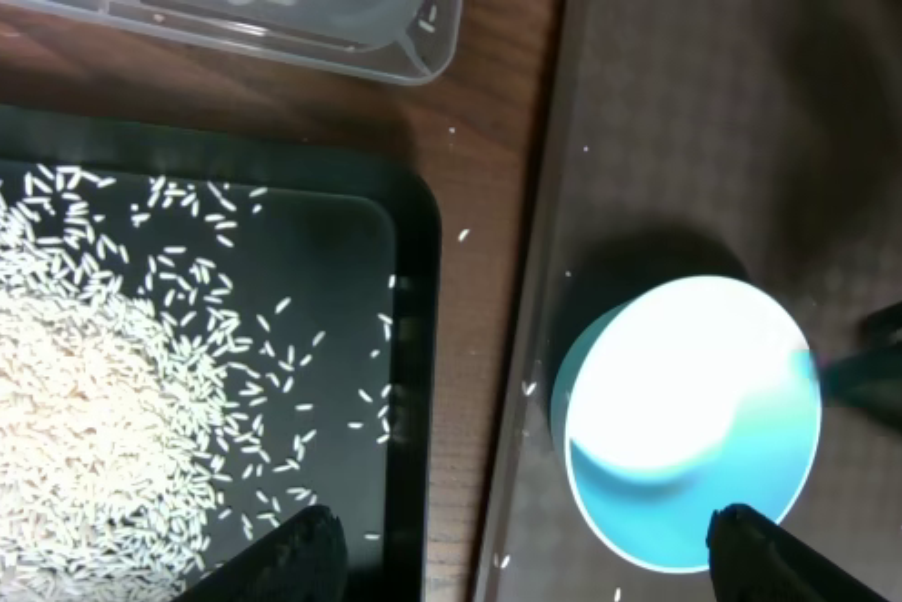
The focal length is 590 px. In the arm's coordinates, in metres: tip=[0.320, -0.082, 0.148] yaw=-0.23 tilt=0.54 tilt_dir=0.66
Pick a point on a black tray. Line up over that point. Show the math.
Black tray: pixel (406, 364)
Spot straight below the gripper: (387, 394)
Offset right in the image ≈ 0.006 m
Offset up in the image ≈ 0.012 m
Image right, in the arm's axes = (cos(yaw), sin(yaw)) = (cos(-0.23), sin(-0.23)) = (0.974, -0.228)
Image up, in the arm's axes = (-sin(yaw), cos(yaw)) = (0.228, 0.974)
Move = offset right * image right + offset up * image up = 0.006 * (0.974, -0.228) + 0.012 * (0.228, 0.974) = (0.009, 0.010) m
Goal = tip + move = (0.320, -0.082) + (0.009, 0.010) = (0.329, -0.072) m
Length of the move = sqrt(0.009^2 + 0.010^2) = 0.013 m
Lined up before the move (within 0.02 m)? 0.013 < 0.02, so yes
